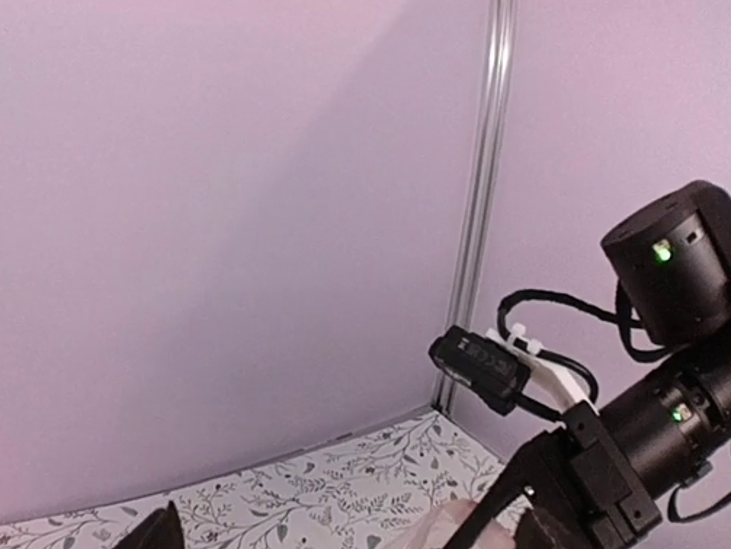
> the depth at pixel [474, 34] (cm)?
About 68.8 centimetres
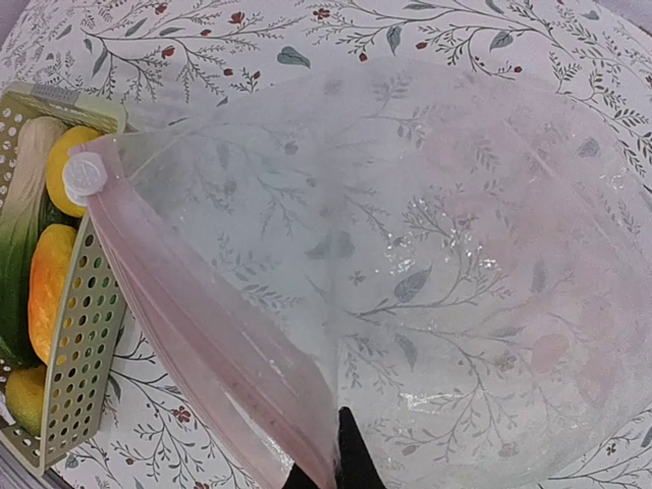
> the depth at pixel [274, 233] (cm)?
About 24.4 centimetres
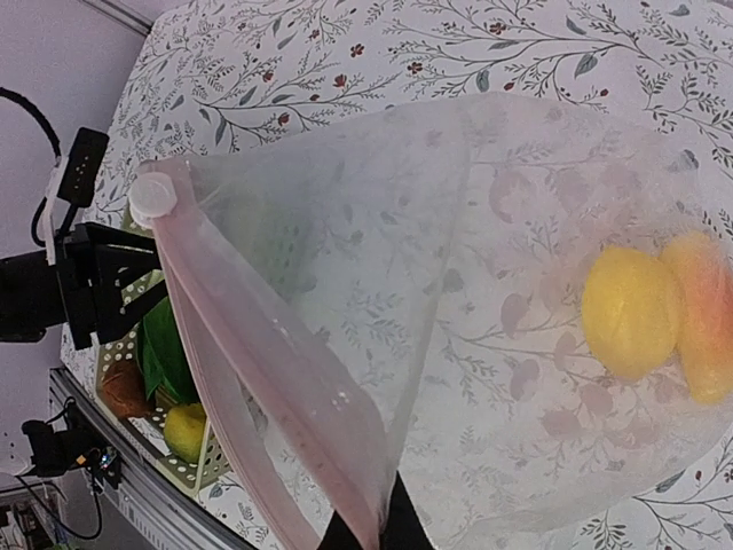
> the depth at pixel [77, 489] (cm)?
About 55.1 centimetres
